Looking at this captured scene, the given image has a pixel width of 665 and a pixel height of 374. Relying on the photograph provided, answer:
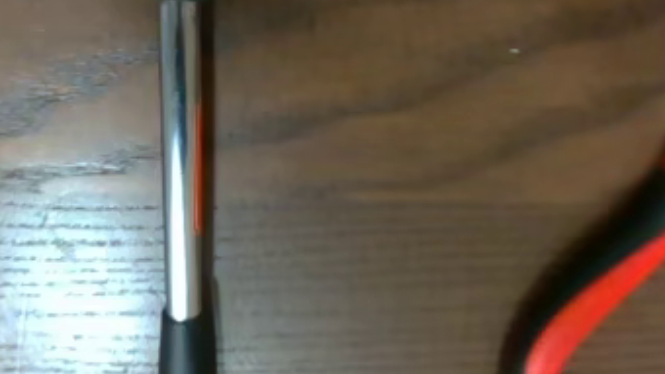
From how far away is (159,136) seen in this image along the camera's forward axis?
0.506ft

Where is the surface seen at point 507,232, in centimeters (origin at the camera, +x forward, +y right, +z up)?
(17.2, 4.4, -1.2)

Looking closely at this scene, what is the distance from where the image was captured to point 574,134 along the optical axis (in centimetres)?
16.4

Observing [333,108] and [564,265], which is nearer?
[333,108]

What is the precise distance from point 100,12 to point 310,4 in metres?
0.048

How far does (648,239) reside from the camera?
0.534ft

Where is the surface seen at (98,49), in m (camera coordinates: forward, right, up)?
(0.145, -0.056, 0.033)

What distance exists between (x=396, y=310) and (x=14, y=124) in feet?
0.367

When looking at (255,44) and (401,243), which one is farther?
(401,243)

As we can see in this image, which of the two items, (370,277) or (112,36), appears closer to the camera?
(112,36)

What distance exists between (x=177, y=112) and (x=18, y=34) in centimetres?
4.3

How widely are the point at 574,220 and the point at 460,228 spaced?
1.11 inches

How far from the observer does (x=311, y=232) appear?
16.7cm

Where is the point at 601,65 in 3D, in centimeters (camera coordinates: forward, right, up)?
(15.9, 6.0, 2.8)

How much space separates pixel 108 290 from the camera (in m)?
0.168

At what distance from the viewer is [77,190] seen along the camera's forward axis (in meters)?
0.157

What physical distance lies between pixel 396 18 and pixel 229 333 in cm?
9.4

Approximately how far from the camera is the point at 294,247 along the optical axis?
0.168 metres

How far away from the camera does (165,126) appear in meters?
0.149

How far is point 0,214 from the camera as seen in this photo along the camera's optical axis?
157 millimetres

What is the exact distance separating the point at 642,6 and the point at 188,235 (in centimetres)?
11.7
